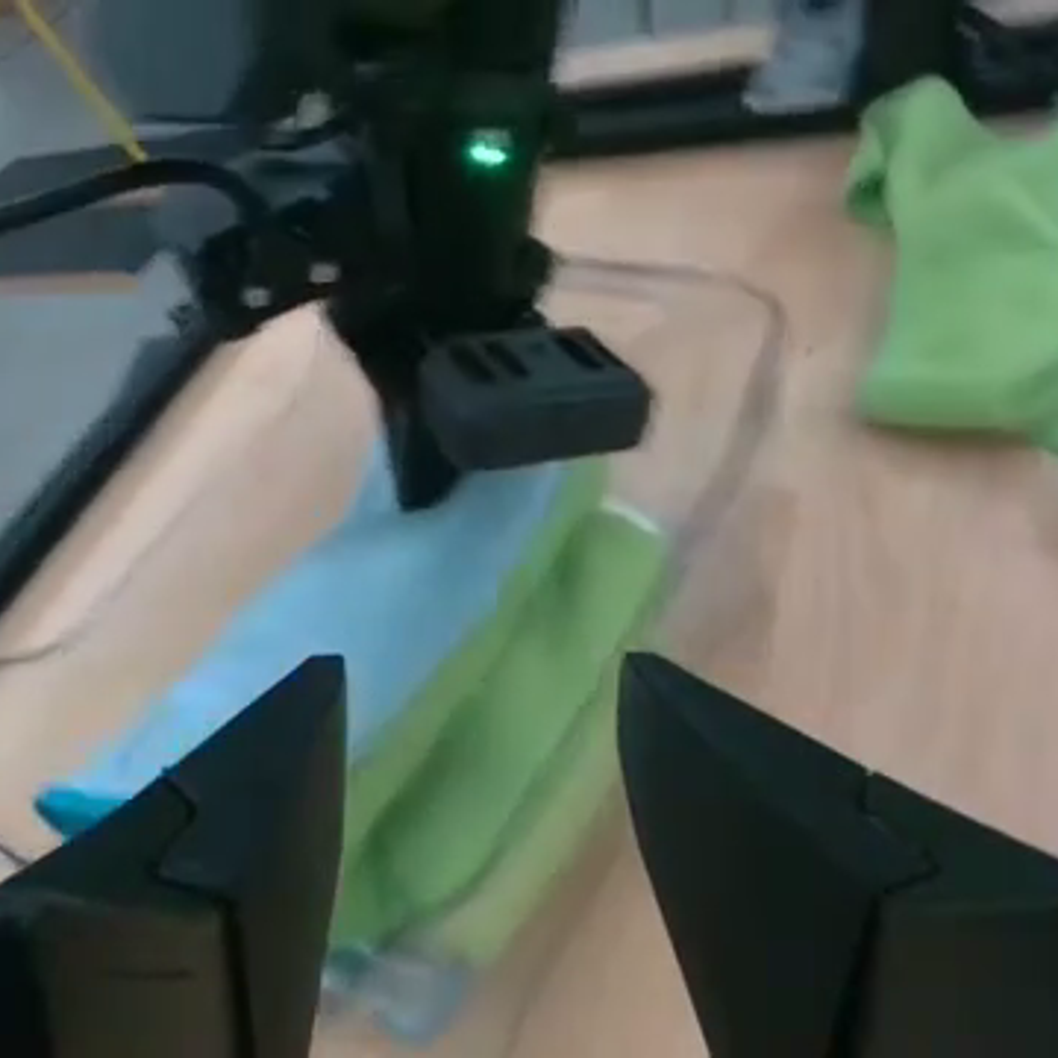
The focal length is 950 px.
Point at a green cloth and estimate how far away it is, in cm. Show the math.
Position in the image: (498, 797)
Opposite edges: (367, 944), (657, 538)
Size in pixels = √((657 − 367)² + (944 − 538)²) = 499 px
True size ≈ 15.0 cm
Distance from the camera = focal length × true size / size in pixels = 950 × 15.0 / 499 = 28.6 cm
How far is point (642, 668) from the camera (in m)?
0.101
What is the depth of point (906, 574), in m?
0.322
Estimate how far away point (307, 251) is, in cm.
25.4
